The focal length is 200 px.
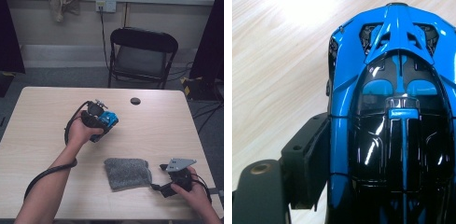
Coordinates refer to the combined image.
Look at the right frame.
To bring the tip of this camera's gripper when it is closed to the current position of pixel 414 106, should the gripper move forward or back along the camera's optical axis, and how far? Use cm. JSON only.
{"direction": "back", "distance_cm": 3.6}

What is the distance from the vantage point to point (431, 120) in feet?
0.240

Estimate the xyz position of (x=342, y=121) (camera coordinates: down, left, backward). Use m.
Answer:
(0.004, 0.000, -0.082)

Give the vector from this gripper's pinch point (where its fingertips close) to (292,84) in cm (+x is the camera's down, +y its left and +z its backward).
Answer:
(-3.4, 7.7, -9.3)

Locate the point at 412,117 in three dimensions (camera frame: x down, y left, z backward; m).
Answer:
(0.002, -0.026, -0.073)

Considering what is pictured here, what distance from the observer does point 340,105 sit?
84mm

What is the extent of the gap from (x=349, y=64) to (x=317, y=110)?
0.109m

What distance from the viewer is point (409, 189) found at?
0.069 metres

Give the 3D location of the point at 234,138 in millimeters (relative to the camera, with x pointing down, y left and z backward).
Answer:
(23, 95, -196)

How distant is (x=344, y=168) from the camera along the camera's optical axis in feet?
0.259

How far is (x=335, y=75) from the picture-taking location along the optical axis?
0.292 feet

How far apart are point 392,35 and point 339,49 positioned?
24 mm

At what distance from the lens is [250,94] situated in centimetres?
20.7

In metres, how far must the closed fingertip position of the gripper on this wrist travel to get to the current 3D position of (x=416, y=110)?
0.037

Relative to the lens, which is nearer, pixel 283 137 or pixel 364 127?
pixel 364 127

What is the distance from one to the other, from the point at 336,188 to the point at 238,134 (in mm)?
149

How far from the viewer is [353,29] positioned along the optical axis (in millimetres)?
91

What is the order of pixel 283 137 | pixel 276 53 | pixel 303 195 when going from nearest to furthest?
pixel 303 195, pixel 283 137, pixel 276 53

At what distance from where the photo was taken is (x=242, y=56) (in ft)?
0.726

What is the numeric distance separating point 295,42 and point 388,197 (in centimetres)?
18.9

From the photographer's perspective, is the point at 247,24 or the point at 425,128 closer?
the point at 425,128

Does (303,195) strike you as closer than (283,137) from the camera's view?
Yes

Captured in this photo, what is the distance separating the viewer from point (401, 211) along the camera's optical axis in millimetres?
69

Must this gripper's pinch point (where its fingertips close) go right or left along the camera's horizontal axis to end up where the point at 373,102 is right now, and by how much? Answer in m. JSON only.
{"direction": "left", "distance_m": 0.017}

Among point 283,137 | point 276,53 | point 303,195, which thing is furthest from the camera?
point 276,53

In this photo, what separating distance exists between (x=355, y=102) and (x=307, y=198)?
0.039 m

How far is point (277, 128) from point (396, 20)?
5.66 inches
